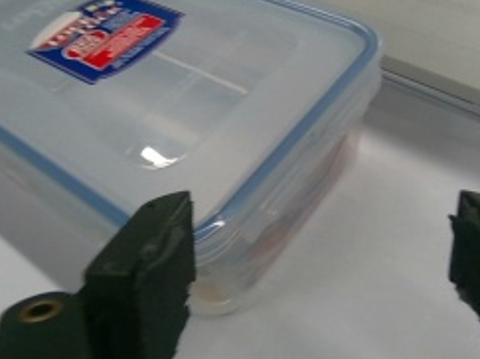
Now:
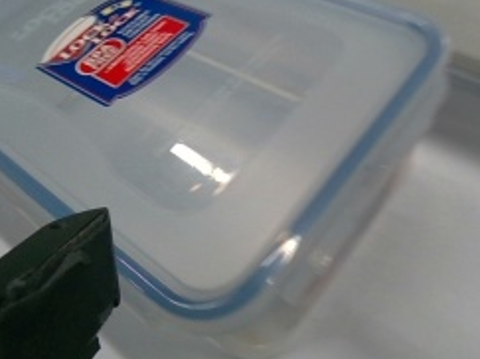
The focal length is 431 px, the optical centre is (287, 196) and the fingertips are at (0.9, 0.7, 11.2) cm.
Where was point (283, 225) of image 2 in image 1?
[238, 182]
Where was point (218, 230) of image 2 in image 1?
[184, 185]
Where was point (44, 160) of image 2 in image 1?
[33, 128]
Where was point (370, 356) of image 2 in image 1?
[318, 312]
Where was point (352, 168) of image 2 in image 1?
[298, 137]
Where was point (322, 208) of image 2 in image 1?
[272, 167]
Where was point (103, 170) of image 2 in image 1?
[88, 137]
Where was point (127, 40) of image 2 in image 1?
[110, 32]
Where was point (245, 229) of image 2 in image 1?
[207, 184]
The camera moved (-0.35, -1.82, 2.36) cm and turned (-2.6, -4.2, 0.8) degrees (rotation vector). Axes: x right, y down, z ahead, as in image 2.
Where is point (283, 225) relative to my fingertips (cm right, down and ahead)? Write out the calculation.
Same point in image 1: (238, 182)
Lens distortion: small
Corrected for the turn = (238, 182) rotated by (2.6, 4.2, -0.8) degrees = (269, 163)
Parallax in y = 163 − 225 = -62 px
Pixels from centre = 163 − 196 = -33 px
Depth = (focal length × move down − pixels from centre × move ahead) ÷ parallax = (431 × (-1.82) − (-33) × 2.36) ÷ (-62) = (-784.42 − (-77.88)) ÷ (-62) = -706.54 ÷ (-62) = 11.4 cm
Right of the camera = (x − centre x) × depth ÷ focal length = (283 − 287) × 11.4 ÷ 431 = -0.1 cm
Down from the camera = (y − centre y) × depth ÷ focal length = (225 − 196) × 11.4 ÷ 431 = 0.8 cm
Offset = (right, down, depth) − fingertips = (-0.1, 0.8, 11.4) − (0.9, 0.7, 11.2) = (-1.0, 0.1, 0.2) cm
Between the fingers? yes
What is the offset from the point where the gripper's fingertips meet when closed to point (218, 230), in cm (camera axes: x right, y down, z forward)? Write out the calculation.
Same point in image 1: (184, 185)
Lens distortion: small
Corrected for the turn = (184, 185) rotated by (2.6, 4.2, -0.8) degrees = (216, 167)
Parallax in y = 167 − 230 = -63 px
Pixels from centre = 167 − 196 = -29 px
Depth = (focal length × move down − pixels from centre × move ahead) ÷ parallax = (431 × (-1.82) − (-29) × 2.36) ÷ (-63) = (-784.42 − (-68.44)) ÷ (-63) = -715.98 ÷ (-63) = 11.4 cm
Right of the camera = (x − centre x) × depth ÷ focal length = (218 − 287) × 11.4 ÷ 431 = -1.8 cm
Down from the camera = (y − centre y) × depth ÷ focal length = (230 − 196) × 11.4 ÷ 431 = 0.9 cm
Offset = (right, down, depth) − fingertips = (-1.8, 0.9, 11.4) − (0.9, 0.7, 11.2) = (-2.7, 0.2, 0.2) cm
Between the fingers? maybe
